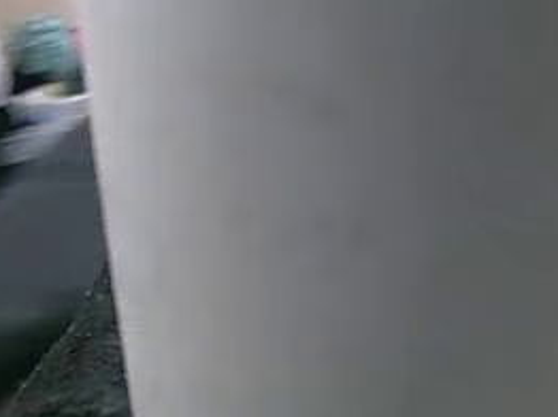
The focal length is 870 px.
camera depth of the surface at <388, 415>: 5 cm.
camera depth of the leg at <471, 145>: 5 cm.
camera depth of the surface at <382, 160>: 5 cm.
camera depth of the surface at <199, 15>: 5 cm.
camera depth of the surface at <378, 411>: 5 cm.
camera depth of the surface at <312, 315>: 5 cm.
